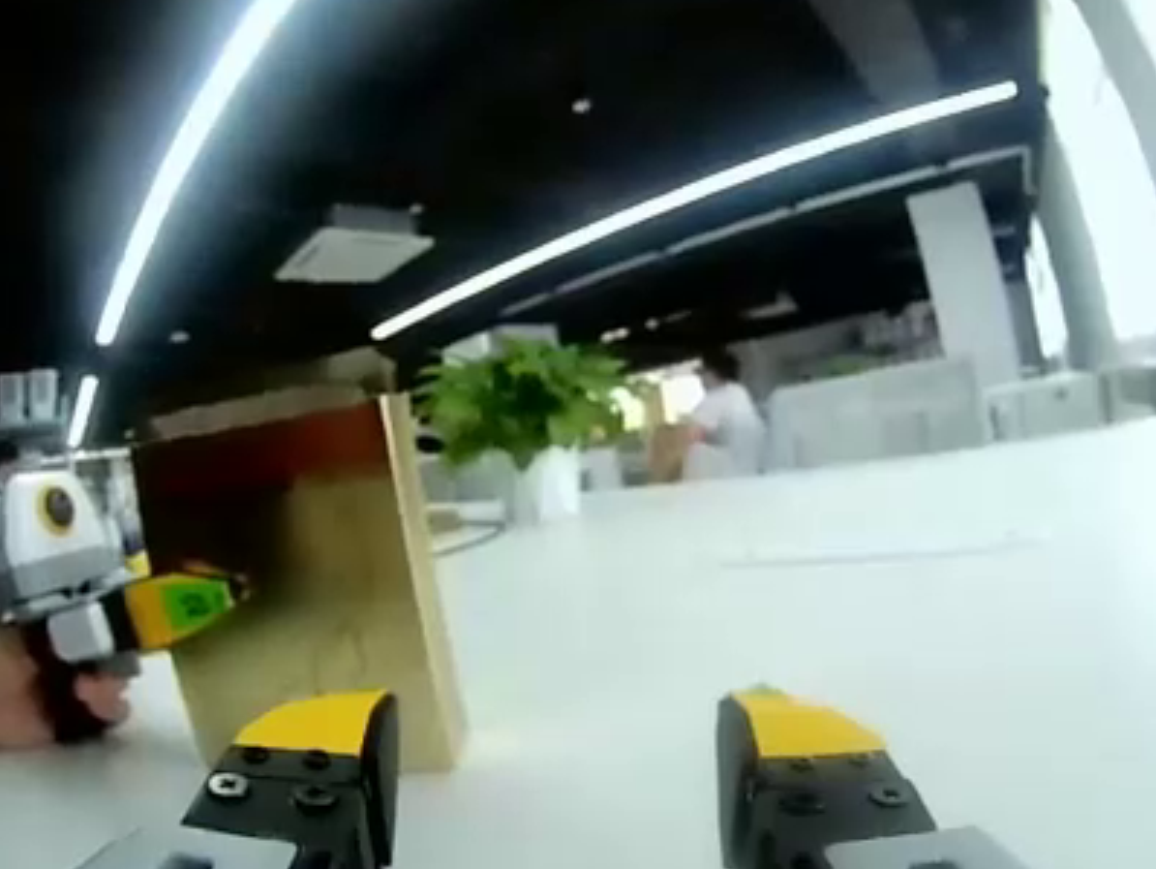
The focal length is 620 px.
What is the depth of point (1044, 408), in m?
2.076
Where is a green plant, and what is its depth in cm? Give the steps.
Location: (527, 399)
Opposite edges: (519, 341), (519, 466)
Size in pixels = 466 - 341 = 125 px
True size ≈ 19.8 cm
Depth = focal length × true size / size in pixels = 620 × 19.8 / 125 = 98.2 cm
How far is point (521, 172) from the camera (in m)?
3.798
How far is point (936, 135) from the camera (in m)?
3.687
